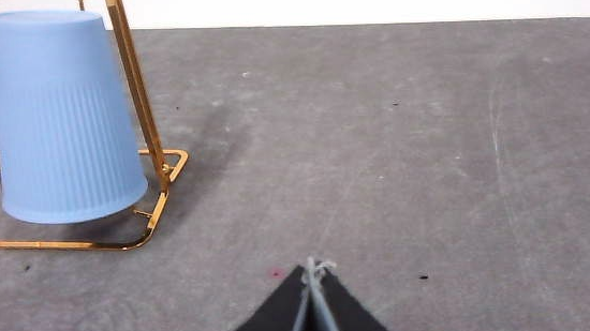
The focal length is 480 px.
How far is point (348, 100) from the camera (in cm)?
49.9
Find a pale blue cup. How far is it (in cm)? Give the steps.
Position in the image: (69, 160)
Opposite edges: (57, 10), (77, 221)
Apparent size = √((77 - 57)² + (221 - 10)²) = 212 px
Physical size ≈ 11.3 cm
Depth = focal length × physical size / apparent size = 480 × 11.3 / 212 = 25.6 cm
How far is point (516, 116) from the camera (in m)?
0.455
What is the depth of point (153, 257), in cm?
30.9
